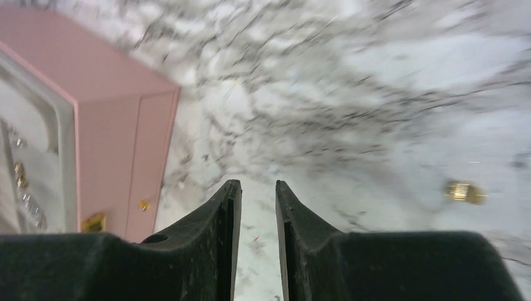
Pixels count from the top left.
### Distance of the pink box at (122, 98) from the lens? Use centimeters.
About 17.2 centimeters from the camera.

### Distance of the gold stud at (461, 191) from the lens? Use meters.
About 0.139 meters from the camera.

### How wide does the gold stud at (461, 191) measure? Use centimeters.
About 1.1 centimeters.

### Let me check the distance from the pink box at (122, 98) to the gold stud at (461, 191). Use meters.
approx 0.203 meters

